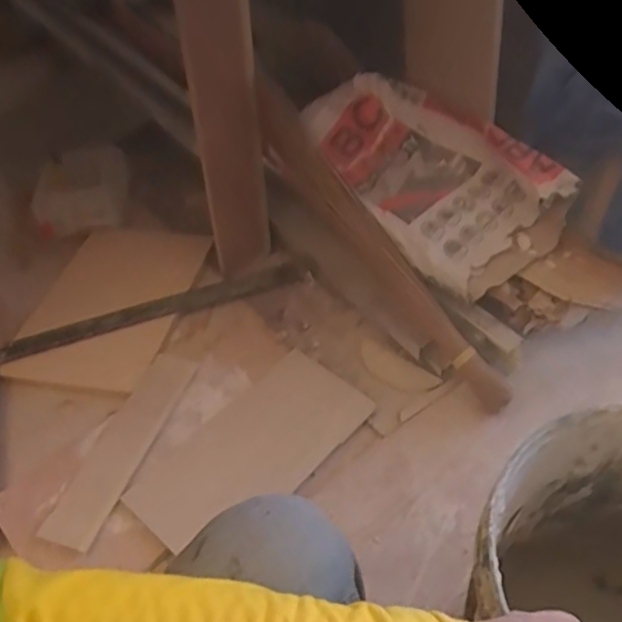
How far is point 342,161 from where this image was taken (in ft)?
3.78

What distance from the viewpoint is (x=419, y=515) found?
840 millimetres

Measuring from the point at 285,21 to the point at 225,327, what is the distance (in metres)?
0.55

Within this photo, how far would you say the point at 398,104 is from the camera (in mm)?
1141

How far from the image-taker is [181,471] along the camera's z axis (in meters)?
0.91

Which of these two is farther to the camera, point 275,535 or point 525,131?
point 525,131

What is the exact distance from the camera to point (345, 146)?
116.0 cm

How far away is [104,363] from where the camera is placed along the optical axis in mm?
1085

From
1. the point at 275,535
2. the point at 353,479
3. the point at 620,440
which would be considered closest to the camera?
the point at 275,535

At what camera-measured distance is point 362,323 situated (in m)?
1.13

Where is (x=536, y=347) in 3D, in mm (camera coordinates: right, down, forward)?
(378, 60, 1018)

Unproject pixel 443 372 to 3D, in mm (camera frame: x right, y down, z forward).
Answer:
(219, 102, 1004)

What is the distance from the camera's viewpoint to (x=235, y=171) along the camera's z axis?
1.16 m

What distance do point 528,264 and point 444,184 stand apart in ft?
0.67

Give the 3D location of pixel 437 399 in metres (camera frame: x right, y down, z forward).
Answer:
(0.203, 0.143, 0.978)

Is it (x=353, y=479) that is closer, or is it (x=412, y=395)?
(x=353, y=479)

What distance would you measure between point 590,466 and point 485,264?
41.5 centimetres

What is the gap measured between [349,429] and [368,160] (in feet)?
1.72

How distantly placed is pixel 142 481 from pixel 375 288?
515mm

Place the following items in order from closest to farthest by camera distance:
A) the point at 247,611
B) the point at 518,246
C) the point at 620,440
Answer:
the point at 247,611 → the point at 620,440 → the point at 518,246

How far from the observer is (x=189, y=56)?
91.9 cm

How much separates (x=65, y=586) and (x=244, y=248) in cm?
106.2
